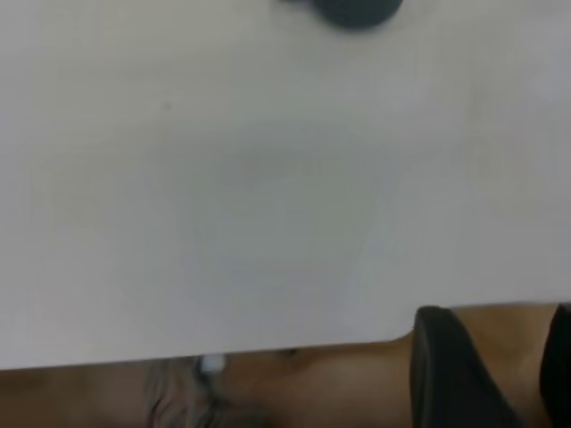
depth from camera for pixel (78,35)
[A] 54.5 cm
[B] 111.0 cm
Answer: A
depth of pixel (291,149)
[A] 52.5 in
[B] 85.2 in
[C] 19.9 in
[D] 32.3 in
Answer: C
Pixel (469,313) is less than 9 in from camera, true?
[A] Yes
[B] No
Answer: B
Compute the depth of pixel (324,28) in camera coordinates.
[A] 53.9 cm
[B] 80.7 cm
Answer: A
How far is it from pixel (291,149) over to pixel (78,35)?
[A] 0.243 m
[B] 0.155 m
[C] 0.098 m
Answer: A
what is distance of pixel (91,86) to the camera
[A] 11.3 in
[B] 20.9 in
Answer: B
